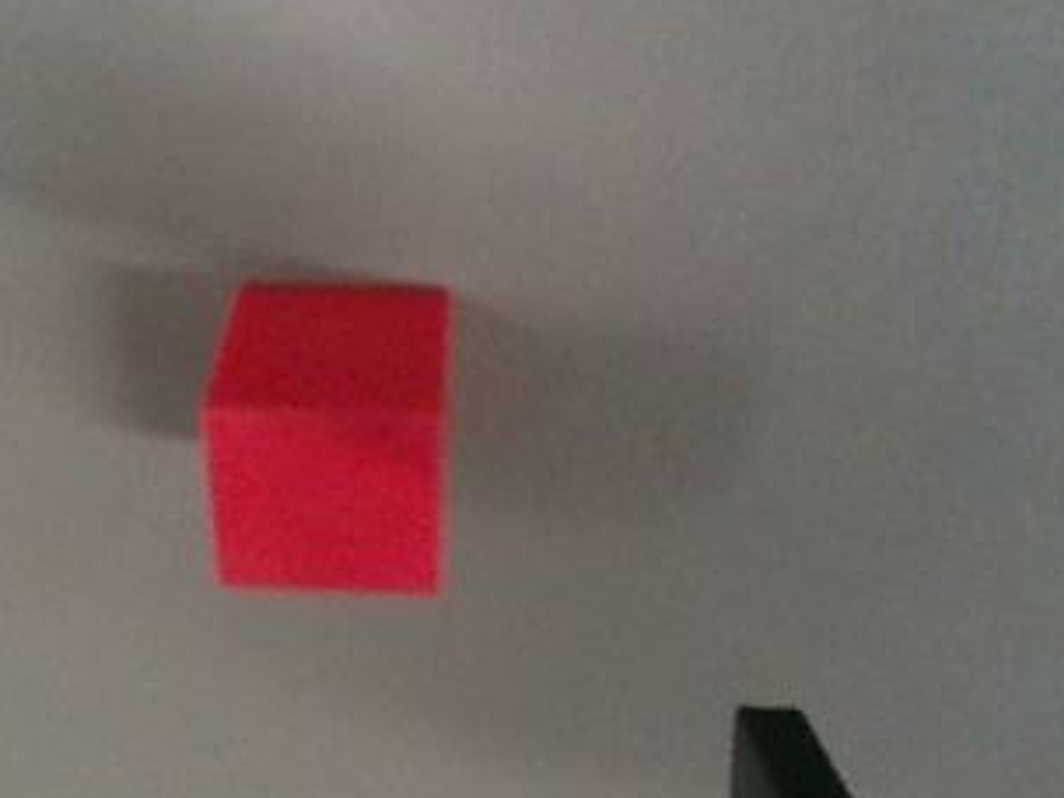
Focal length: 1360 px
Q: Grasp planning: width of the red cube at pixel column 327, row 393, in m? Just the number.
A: 0.032
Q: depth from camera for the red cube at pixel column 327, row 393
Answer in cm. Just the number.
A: 18.2
